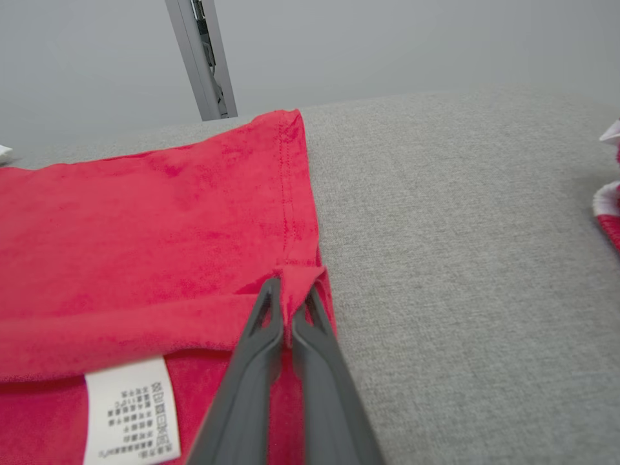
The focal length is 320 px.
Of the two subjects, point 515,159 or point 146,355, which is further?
point 515,159

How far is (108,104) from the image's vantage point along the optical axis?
53.0 cm

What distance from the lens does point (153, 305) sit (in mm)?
123

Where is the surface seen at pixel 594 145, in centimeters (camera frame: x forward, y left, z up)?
(22.6, -18.9, 5.8)

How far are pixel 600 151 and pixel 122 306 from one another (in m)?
0.298

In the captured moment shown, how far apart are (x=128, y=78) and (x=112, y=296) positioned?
20.29 inches

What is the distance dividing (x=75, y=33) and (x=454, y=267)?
0.613 metres

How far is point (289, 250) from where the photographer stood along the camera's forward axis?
0.480 feet

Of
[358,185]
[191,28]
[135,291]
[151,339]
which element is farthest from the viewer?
[191,28]

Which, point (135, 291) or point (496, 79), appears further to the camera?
point (496, 79)

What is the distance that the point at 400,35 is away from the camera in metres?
0.529

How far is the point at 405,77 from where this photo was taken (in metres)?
0.566

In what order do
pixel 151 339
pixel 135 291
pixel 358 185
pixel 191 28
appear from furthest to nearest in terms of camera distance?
pixel 191 28 > pixel 358 185 > pixel 135 291 > pixel 151 339

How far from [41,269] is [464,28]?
63.1 cm

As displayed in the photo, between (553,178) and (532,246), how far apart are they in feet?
0.219

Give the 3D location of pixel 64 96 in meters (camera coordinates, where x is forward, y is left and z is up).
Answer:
(0.512, 0.413, 0.231)

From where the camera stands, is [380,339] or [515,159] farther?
[515,159]

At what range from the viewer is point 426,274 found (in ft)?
0.476

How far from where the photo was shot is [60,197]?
0.629ft

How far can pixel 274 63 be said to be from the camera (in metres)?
0.536

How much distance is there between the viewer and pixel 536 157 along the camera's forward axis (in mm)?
215

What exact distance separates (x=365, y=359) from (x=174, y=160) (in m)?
0.169

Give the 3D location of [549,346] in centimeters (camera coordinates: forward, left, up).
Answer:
(12.1, -8.9, -4.3)
